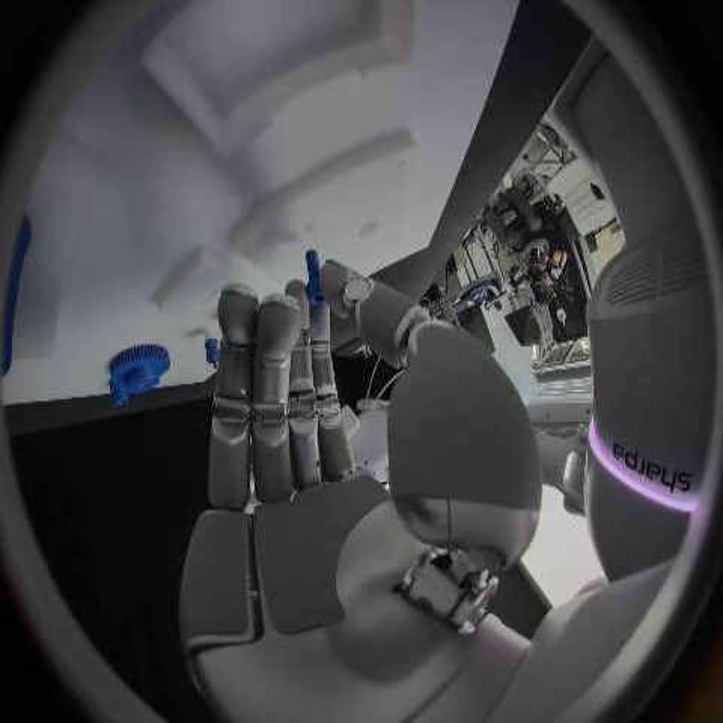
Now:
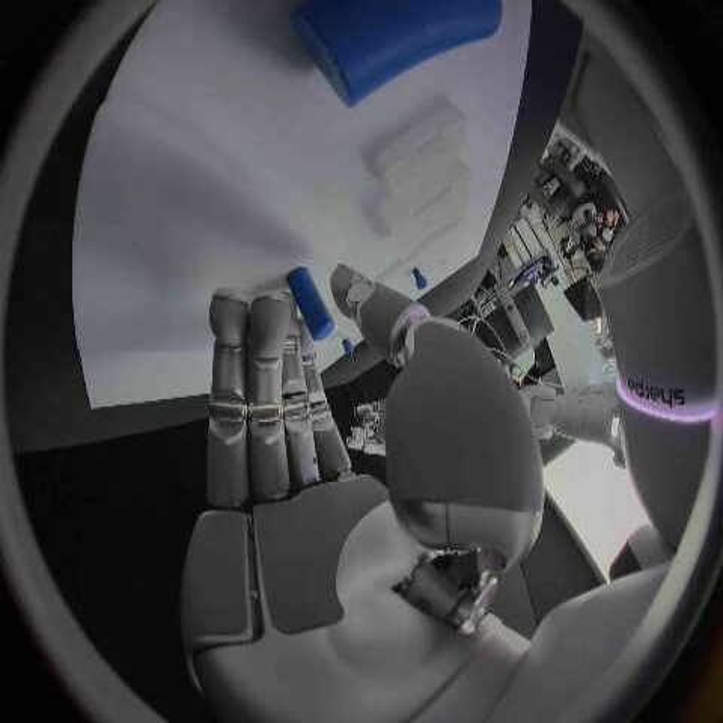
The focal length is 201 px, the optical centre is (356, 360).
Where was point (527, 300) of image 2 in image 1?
[472, 319]
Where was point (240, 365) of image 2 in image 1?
moved
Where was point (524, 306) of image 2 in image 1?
[468, 324]
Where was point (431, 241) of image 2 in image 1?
[339, 172]
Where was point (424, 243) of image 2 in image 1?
[320, 169]
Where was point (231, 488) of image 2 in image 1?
on the gripper
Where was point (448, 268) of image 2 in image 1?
[381, 253]
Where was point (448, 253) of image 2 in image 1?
[379, 220]
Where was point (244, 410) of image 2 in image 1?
moved
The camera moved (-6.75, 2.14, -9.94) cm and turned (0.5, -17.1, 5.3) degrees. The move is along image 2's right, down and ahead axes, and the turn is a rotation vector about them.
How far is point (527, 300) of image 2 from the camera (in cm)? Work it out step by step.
In image 1: (472, 319)
Lens distortion: too large to triangulate
Depth by eye ~ 106.1 cm
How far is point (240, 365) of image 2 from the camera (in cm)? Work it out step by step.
In image 1: it moved, so can't triangulate
Depth by eye ~ 7.9 cm
